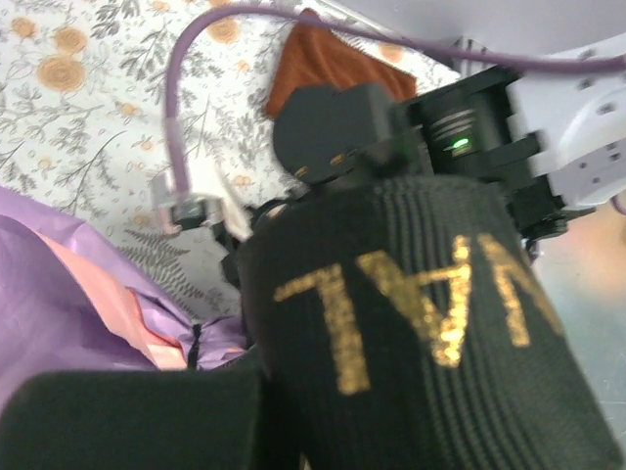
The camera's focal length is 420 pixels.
**Which object lies further away from the lens, point (621, 372) or point (186, 342)?**
point (621, 372)

**Which of point (385, 159) or point (67, 446) is the shorter distance from the camera?**
point (67, 446)

**the depth at point (589, 104)? Give it in mm.**
roughly 235 millimeters

**distance camera point (624, 361)
Give it in mm.**
roughly 601 millimeters

**For the log: distance between point (624, 361) and point (235, 62)? Give it in mm.**
roughly 683 millimeters

